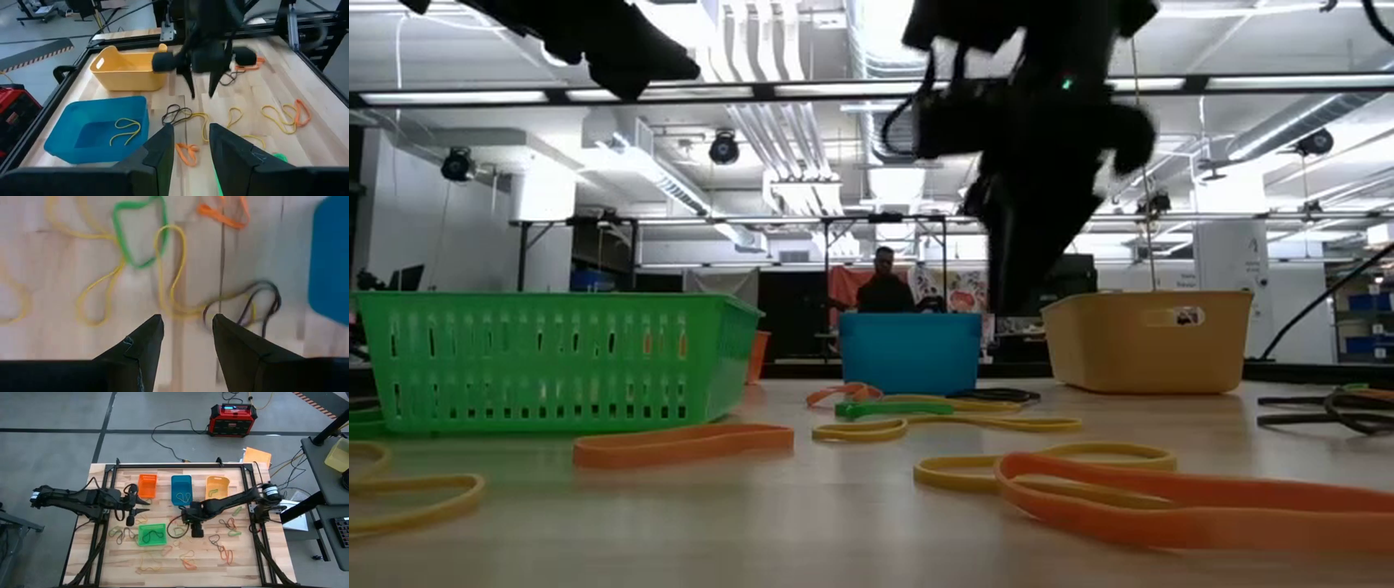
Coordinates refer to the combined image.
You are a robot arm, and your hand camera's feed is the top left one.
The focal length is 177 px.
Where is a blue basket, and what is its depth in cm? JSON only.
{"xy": [65, 136], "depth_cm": 37.4}
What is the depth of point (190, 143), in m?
0.370
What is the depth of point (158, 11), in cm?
90.4
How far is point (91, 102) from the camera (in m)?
0.398
